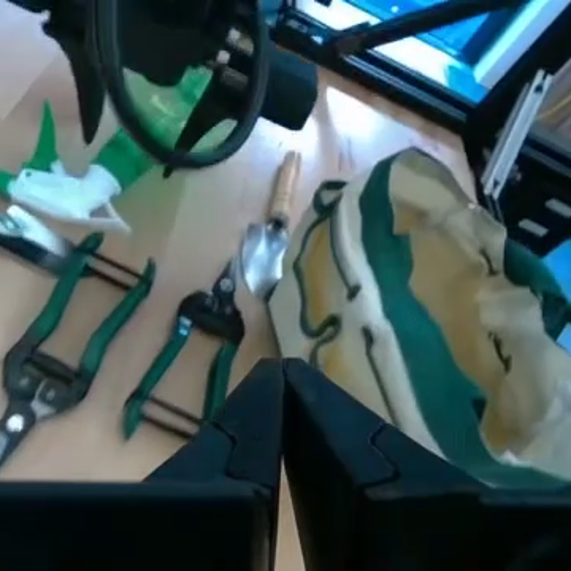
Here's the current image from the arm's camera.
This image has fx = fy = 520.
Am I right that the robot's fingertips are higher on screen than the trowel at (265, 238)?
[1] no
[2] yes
[1]
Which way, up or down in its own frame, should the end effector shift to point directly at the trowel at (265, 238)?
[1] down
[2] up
[1]
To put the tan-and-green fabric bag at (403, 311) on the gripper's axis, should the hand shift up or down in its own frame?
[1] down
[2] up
[1]
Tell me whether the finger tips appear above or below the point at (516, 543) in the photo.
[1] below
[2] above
[2]
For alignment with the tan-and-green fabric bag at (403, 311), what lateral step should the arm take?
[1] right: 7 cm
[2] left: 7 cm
[1]
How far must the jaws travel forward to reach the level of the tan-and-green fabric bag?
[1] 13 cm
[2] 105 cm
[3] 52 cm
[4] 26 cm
[1]
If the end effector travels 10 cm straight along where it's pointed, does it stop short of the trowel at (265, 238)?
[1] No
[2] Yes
[2]
